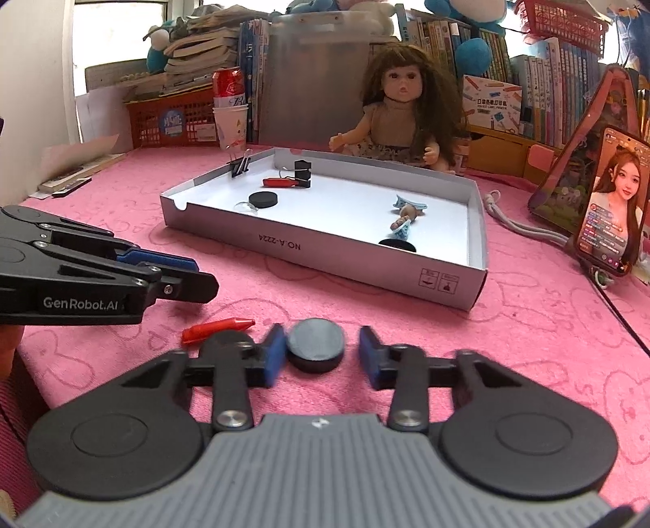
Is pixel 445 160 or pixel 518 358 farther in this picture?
pixel 445 160

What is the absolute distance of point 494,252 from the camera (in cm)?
27.0

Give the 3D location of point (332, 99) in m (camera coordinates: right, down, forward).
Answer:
(0.024, -0.324, 0.557)

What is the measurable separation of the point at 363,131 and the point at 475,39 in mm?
304

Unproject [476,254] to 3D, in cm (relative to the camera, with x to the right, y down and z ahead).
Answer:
(13.0, -0.3, 23.0)

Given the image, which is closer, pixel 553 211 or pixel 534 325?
pixel 534 325

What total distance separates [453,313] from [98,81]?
0.983 meters

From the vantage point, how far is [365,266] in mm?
214

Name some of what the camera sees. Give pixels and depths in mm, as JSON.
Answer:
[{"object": "black disc", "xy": [315, 345], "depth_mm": 162}, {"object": "red cone-shaped cap", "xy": [217, 326], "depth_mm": 171}]

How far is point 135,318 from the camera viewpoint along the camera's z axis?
0.111 metres

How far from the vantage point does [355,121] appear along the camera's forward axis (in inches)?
21.86

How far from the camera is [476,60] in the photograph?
42.1cm

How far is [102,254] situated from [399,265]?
197 mm

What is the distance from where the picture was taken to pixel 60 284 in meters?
0.079

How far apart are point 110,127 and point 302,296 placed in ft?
2.798

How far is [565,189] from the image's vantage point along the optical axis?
0.298m

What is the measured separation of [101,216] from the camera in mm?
329

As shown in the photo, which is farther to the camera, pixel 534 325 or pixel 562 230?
pixel 562 230
